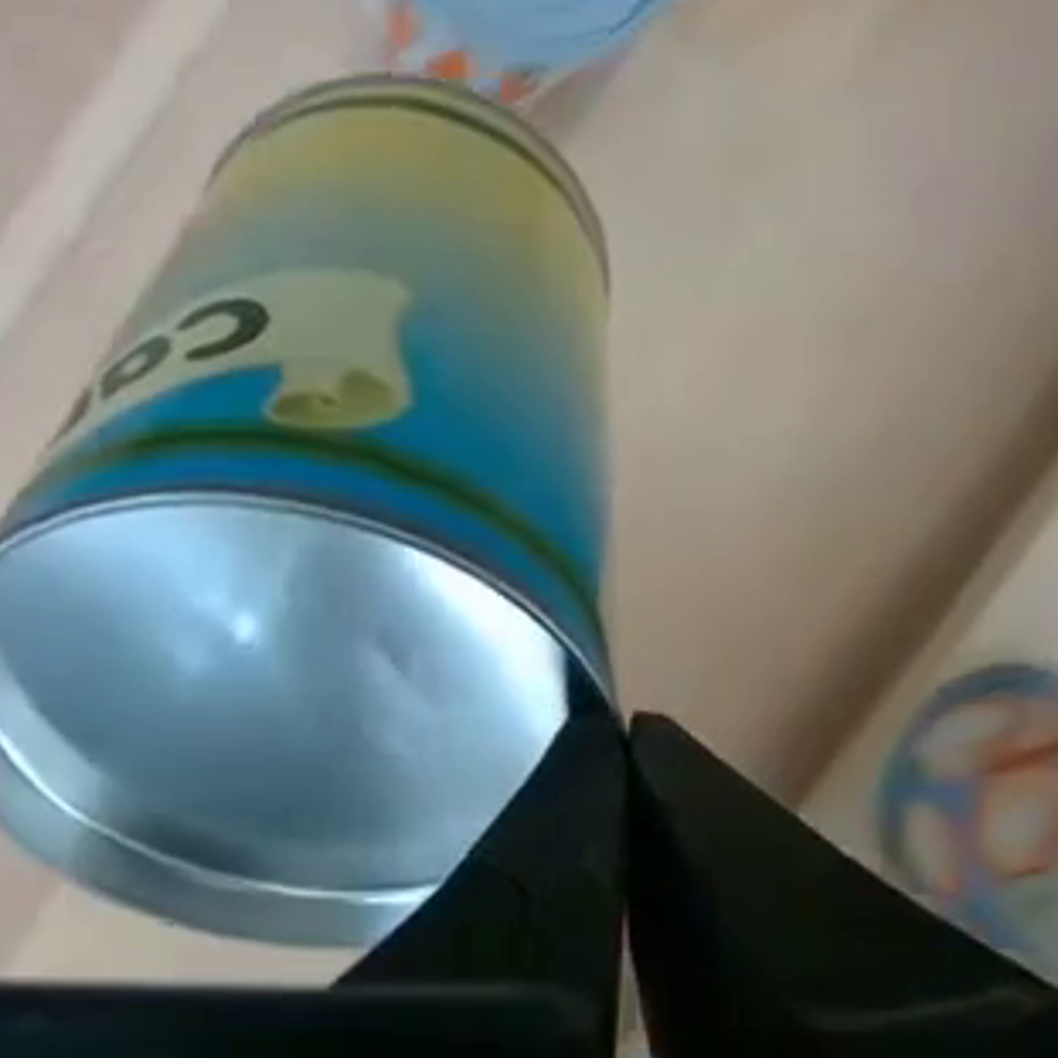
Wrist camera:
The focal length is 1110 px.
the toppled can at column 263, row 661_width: 59mm.
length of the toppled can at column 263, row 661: 107mm.
